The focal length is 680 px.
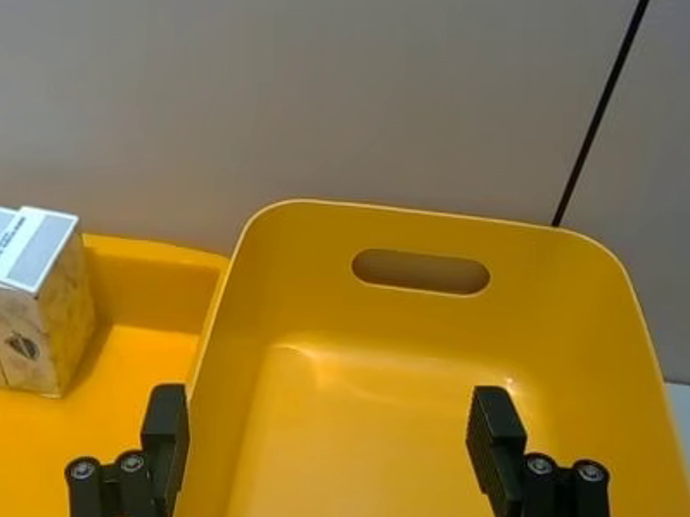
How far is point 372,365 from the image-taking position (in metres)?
0.444

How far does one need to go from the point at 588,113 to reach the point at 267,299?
203 millimetres

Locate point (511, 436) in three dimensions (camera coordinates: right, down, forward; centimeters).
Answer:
(3.7, 4.0, 15.6)

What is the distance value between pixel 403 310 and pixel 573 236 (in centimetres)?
10.9

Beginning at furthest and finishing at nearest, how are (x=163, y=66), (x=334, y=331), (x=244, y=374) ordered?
(x=334, y=331)
(x=244, y=374)
(x=163, y=66)

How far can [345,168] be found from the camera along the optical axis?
0.370 metres

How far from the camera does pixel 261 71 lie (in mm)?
334

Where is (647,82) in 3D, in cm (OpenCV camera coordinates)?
(13.6, -8.0, 31.9)

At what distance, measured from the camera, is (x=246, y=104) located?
1.142ft

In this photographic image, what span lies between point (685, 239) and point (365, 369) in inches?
7.80

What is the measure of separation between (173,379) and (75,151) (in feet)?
0.499

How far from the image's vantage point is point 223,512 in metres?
0.362

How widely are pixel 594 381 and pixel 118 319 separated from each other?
0.294 meters

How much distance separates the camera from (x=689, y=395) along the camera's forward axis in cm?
45.8

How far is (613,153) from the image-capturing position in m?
0.347

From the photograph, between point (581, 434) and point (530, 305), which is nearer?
point (581, 434)

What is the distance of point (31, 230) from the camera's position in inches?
14.22

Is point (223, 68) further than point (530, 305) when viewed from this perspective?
No

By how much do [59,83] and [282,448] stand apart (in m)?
0.240

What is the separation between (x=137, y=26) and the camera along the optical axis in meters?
0.323

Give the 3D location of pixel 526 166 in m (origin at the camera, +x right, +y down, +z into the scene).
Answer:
(0.092, -0.047, 0.358)

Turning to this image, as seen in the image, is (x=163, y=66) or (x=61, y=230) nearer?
(x=163, y=66)

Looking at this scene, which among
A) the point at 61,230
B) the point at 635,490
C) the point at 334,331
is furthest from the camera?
the point at 334,331
